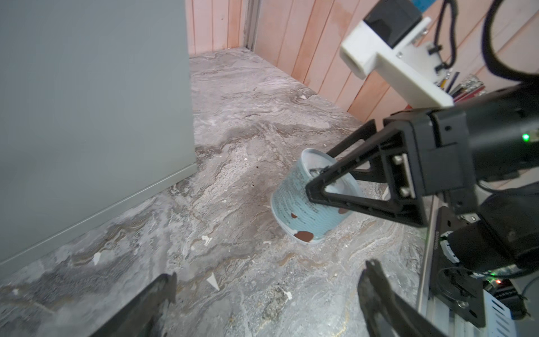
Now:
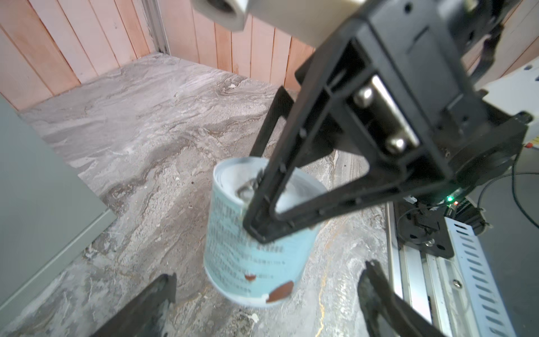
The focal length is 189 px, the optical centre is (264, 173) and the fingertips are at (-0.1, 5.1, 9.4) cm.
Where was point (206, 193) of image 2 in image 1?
[266, 179]
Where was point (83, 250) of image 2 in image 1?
[170, 186]
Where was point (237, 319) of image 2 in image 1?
[275, 290]
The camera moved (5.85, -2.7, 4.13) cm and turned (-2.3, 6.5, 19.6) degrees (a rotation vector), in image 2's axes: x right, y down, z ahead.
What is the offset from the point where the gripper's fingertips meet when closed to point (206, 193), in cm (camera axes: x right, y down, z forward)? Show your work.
Match in image 1: (266, 179)
Lens distortion: small
Corrected for the turn = (266, 179) rotated by (2.3, -6.5, -19.6) degrees = (246, 174)
Disparity in x = 246 - 206 = 40 px
Pixels from centre = 246 - 264 = -18 px
Depth = (focal length * move right - pixels from centre * move ahead) / disparity = (189 * 5.85 - (-18) * 4.13) / 40 = (1105.65 - (-74.34)) / 40 = 1179.99 / 40 = 29.5 cm
Right of the camera: about -9.0 cm
Down from the camera: about 2.9 cm
From the fingertips = (right, down, depth) - fingertips = (-9.0, 2.9, 29.5) - (-0.1, 5.1, 9.4) = (-8.9, -2.2, 20.1) cm
Between the fingers? no
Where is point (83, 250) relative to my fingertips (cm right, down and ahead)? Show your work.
Match in image 1: (170, 186)
Lens distortion: small
Corrected for the turn = (170, 186) rotated by (2.3, -6.5, -19.6) degrees = (152, 215)
Disparity in x = 152 - 83 = 69 px
Pixels from centre = 152 - 264 = -112 px
Depth = (focal length * move right - pixels from centre * move ahead) / disparity = (189 * 5.85 - (-112) * 4.13) / 69 = (1105.65 - (-462.56)) / 69 = 1568.21 / 69 = 22.7 cm
Right of the camera: about -21.7 cm
Down from the camera: about 8.7 cm
From the fingertips = (right, down, depth) - fingertips = (-21.7, 8.7, 22.7) - (-0.1, 5.1, 9.4) = (-21.6, 3.6, 13.3) cm
Between the fingers? no
